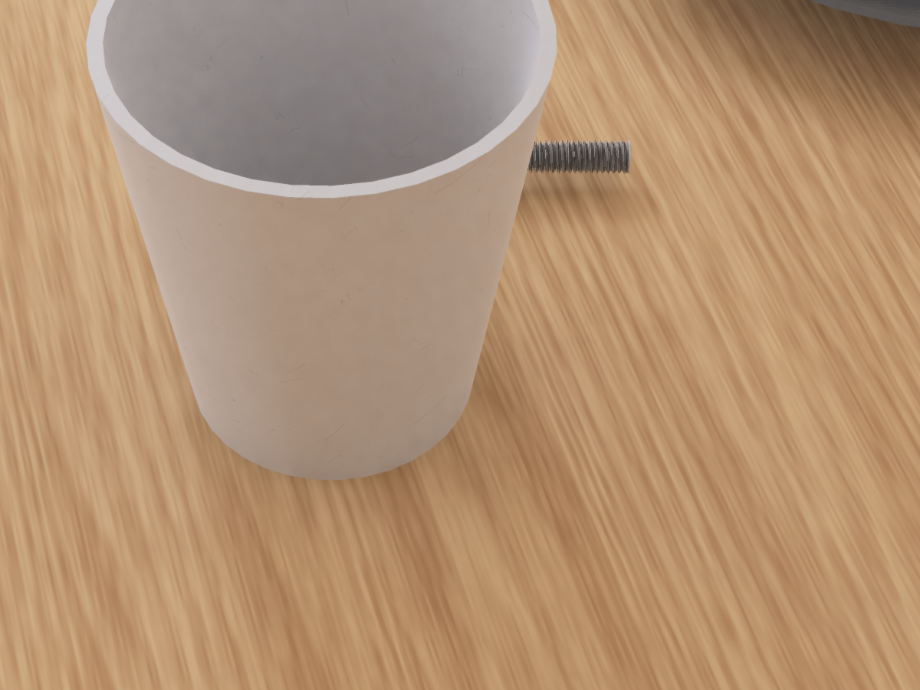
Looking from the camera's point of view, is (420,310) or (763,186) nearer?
(420,310)

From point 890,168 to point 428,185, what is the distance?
0.580 ft

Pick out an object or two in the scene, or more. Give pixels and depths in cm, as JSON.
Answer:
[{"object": "cup", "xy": [325, 274], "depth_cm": 39.3}]

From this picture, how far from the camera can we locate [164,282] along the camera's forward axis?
1.391 ft

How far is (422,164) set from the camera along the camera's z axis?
18.24 inches

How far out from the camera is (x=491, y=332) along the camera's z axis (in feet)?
1.580

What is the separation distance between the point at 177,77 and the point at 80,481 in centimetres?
8.5

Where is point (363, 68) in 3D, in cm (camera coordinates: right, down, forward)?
(-2.0, -5.7, 45.4)

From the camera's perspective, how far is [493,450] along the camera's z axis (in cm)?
45.9

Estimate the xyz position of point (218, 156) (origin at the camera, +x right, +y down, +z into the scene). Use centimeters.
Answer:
(-5.0, -3.9, 45.7)

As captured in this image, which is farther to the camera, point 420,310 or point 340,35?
point 340,35

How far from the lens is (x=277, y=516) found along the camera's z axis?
1.465 ft

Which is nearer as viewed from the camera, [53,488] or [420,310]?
[420,310]

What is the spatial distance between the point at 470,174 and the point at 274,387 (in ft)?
0.222

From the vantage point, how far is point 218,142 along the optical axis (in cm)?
45.5

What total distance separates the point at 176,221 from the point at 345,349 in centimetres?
4.2

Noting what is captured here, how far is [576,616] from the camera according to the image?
432 millimetres

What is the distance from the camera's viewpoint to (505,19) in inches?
16.68
